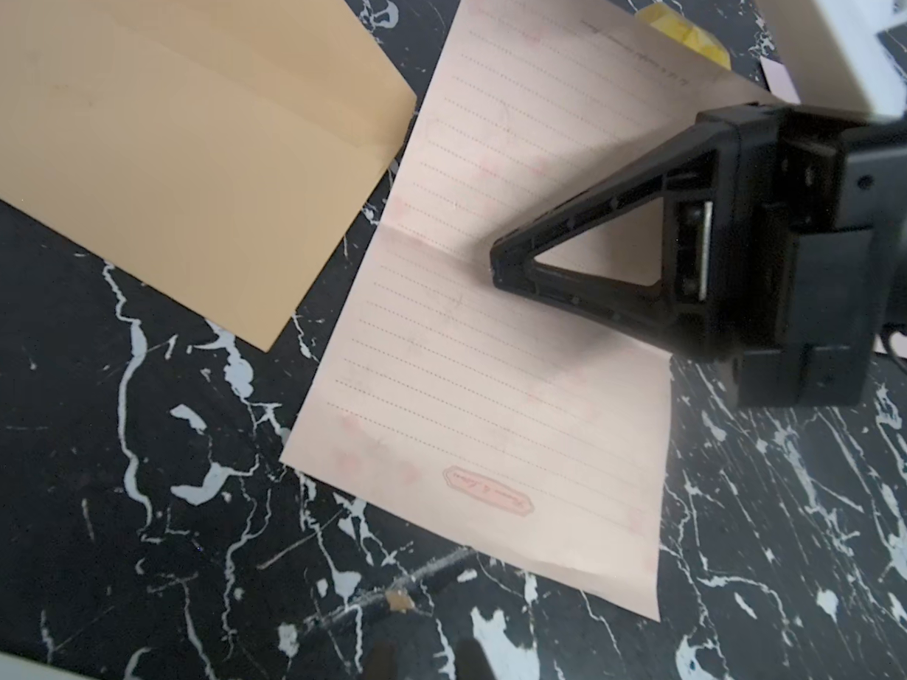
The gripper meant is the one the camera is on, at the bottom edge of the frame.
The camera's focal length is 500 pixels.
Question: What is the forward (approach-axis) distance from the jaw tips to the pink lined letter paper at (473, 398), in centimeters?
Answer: 9.8 cm

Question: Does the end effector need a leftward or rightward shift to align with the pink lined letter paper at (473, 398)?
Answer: Right

